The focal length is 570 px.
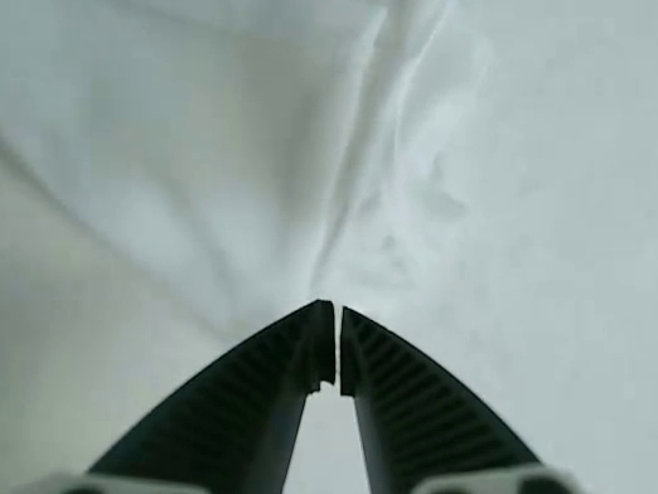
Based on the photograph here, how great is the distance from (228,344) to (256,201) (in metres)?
0.049

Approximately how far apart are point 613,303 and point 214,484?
0.168 metres

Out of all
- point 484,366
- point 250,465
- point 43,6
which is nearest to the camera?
point 250,465

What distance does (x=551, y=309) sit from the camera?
200 mm

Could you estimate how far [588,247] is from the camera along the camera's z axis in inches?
7.72

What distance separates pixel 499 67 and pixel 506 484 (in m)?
0.140

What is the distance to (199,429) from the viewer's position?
0.305 feet

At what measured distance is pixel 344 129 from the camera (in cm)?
18.0

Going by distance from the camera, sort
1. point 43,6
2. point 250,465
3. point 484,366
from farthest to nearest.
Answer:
point 484,366 > point 43,6 > point 250,465

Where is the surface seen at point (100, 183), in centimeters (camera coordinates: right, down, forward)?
(-7.0, -2.0, 17.7)

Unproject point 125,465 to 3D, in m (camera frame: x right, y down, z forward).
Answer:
(-0.029, 0.031, 0.084)

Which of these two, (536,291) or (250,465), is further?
(536,291)

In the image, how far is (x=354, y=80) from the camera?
0.581 feet

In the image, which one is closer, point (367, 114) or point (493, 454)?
point (493, 454)

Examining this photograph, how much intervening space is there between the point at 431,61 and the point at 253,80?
0.056m

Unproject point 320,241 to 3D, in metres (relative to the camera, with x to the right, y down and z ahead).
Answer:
(-0.003, -0.002, 0.187)

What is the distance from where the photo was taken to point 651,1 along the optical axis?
18.1 cm

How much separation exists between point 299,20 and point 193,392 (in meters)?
0.118

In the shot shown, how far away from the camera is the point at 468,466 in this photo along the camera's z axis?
0.276 feet

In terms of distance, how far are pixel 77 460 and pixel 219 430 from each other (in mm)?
127

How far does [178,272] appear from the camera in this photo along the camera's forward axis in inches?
7.28

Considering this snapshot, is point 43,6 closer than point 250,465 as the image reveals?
No

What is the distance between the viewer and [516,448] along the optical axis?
88 millimetres
